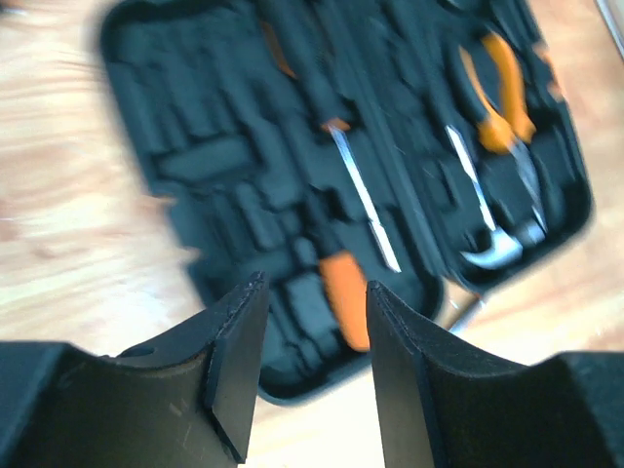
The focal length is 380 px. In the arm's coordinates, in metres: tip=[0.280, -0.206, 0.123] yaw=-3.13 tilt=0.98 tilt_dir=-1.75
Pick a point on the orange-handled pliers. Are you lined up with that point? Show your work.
Orange-handled pliers: at (505, 132)
Spot straight below the gripper: (275, 277)
Offset right in the image ~ 0.166 m
Offset up in the image ~ 0.111 m
Image right, in the arm's axes = (cos(yaw), sin(yaw)) = (cos(-3.13), sin(-3.13)) = (-1.000, -0.012)
Image up, in the arm's axes = (-sin(yaw), cos(yaw)) = (0.012, -1.000)
Move = offset right * image right + offset up * image up = 0.166 * (-1.000, -0.012) + 0.111 * (0.012, -1.000) = (-0.165, -0.113) m
New position = tip + move = (0.280, -0.206) + (-0.165, -0.113) = (0.115, -0.319) m
Length of the move = sqrt((-0.165)**2 + (-0.113)**2) = 0.200 m
Lined up (within 0.02 m)? 0.200 >= 0.02, so no
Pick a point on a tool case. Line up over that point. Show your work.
Tool case: at (221, 127)
Spot straight below the gripper: (275, 277)
Offset right in the image ~ -0.037 m
Offset up in the image ~ 0.090 m
Image right, in the arm's axes = (cos(yaw), sin(yaw)) = (cos(-3.13), sin(-3.13)) = (-1.000, -0.012)
Image up, in the arm's axes = (-sin(yaw), cos(yaw)) = (0.012, -1.000)
Move = offset right * image right + offset up * image up = -0.037 * (-1.000, -0.012) + 0.090 * (0.012, -1.000) = (0.038, -0.090) m
New position = tip + move = (0.280, -0.206) + (0.038, -0.090) = (0.318, -0.296) m
Length of the move = sqrt(0.038**2 + (-0.090)**2) = 0.098 m
Lined up already (within 0.02 m)? 0.098 >= 0.02, so no
